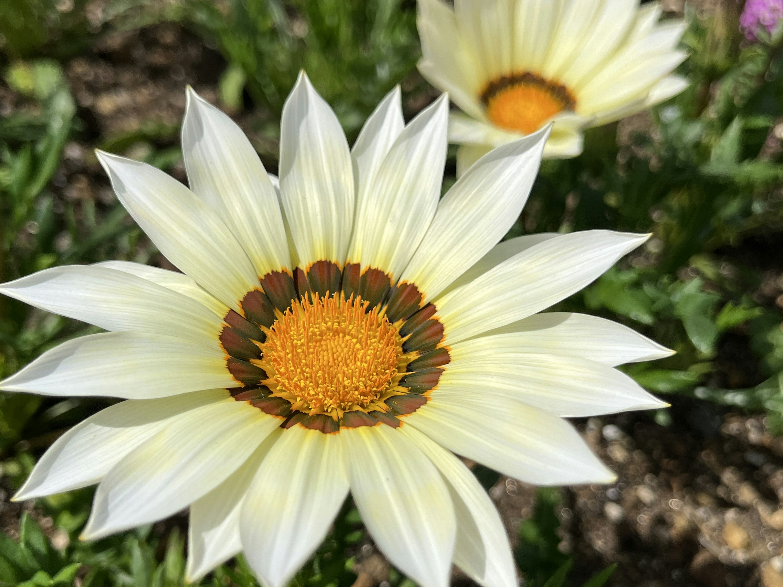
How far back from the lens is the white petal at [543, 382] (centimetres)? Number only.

11.2

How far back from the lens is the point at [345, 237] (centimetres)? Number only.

13.5

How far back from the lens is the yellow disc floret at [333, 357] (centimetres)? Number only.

13.0

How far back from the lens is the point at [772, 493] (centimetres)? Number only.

18.7

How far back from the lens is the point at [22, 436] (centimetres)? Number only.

17.2

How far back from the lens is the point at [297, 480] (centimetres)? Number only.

10.3

